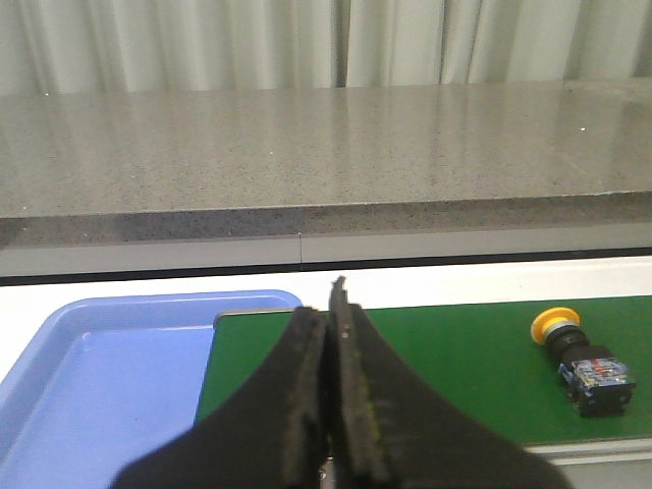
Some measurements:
[request] How much depth separates the point at (583, 454) from the point at (208, 288)? Answer in a sentence.
[reply] Relative to the camera, the point at (208, 288) is deeper than the point at (583, 454) by 11.0 inches.
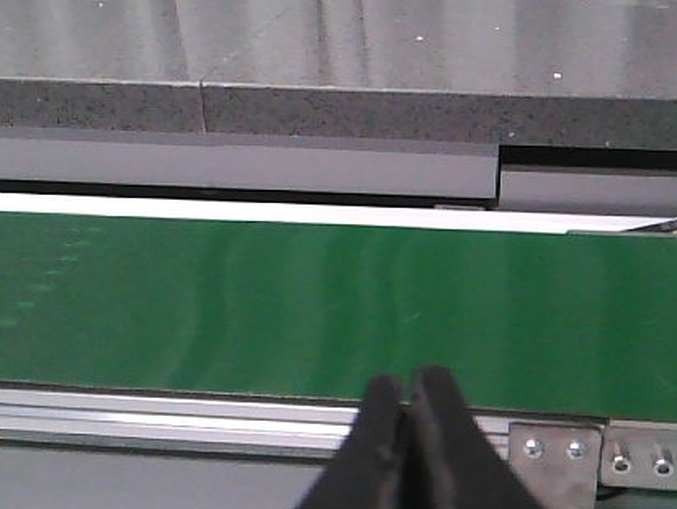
[request] How much depth separates the point at (134, 295) from the point at (504, 154)? Answer in a sentence.
[reply] Relative to the camera, the point at (504, 154) is deeper than the point at (134, 295) by 8.6 inches.
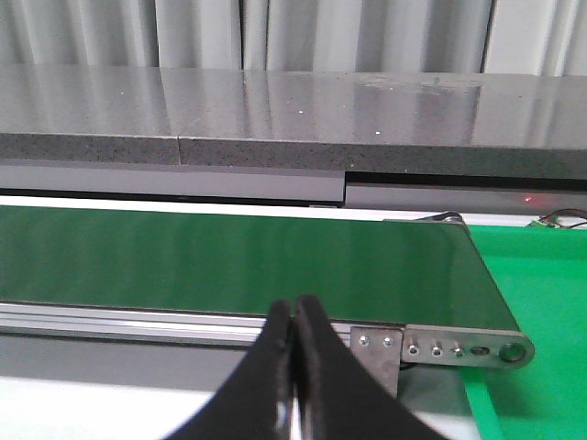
[request] How much depth separates the point at (289, 355) from the point at (459, 52)? Answer in a sentence.
[reply] Relative to the camera, the point at (459, 52) is deeper than the point at (289, 355) by 40.7 inches.
